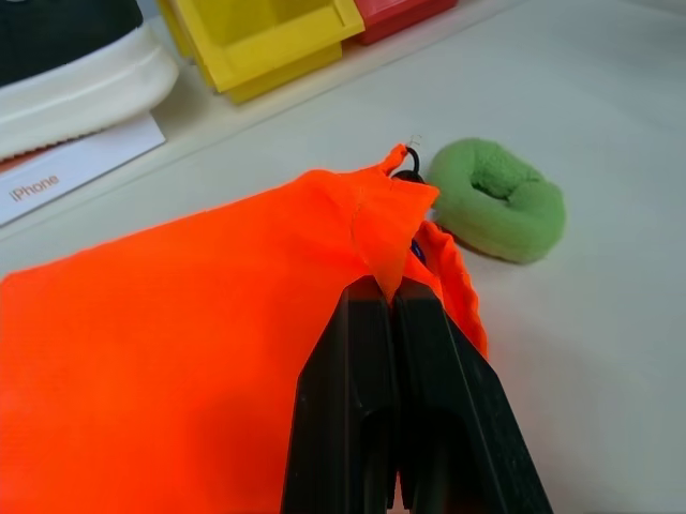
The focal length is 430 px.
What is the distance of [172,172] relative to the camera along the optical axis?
27.8 centimetres

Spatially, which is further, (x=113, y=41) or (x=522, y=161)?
(x=113, y=41)

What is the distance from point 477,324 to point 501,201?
65mm

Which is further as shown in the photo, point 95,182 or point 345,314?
point 95,182

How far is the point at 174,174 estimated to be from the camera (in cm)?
27.6

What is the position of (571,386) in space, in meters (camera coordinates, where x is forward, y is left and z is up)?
(0.133, -0.072, -0.040)

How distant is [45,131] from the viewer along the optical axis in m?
0.27

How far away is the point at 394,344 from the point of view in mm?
70

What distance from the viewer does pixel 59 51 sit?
250 mm

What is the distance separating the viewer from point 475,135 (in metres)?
0.23

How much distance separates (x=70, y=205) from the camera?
0.28m

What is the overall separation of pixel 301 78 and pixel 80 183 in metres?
0.18

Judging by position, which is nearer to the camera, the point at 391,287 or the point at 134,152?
the point at 391,287

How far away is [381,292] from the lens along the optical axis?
0.266 feet

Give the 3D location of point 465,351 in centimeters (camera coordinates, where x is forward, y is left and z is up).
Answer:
(6.7, -1.9, -1.4)

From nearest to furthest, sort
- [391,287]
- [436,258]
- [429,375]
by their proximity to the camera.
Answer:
[429,375] → [391,287] → [436,258]

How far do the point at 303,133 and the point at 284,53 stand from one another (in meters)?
0.08

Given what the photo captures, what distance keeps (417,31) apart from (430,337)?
0.35 meters

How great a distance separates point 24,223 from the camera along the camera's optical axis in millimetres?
273

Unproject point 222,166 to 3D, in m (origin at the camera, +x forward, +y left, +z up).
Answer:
(0.270, 0.077, 0.060)

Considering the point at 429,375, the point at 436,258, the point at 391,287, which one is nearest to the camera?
the point at 429,375

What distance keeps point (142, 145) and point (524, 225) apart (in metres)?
0.26
